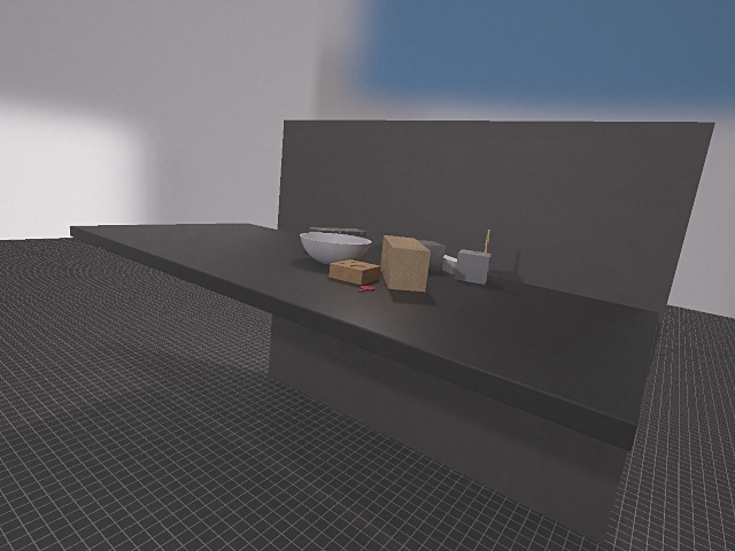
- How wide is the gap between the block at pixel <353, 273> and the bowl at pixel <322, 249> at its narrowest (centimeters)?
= 3
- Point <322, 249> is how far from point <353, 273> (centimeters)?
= 14
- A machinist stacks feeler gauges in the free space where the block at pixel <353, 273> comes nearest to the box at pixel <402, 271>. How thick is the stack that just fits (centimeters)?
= 1
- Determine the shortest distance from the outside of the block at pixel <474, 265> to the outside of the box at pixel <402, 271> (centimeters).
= 10
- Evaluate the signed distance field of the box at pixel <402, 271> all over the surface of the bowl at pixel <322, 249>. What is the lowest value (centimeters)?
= 3
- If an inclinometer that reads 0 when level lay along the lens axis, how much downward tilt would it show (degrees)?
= 12
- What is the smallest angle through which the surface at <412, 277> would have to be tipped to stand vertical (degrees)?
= 0
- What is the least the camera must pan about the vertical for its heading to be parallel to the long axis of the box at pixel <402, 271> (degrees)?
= 5
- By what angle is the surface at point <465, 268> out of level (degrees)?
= 90
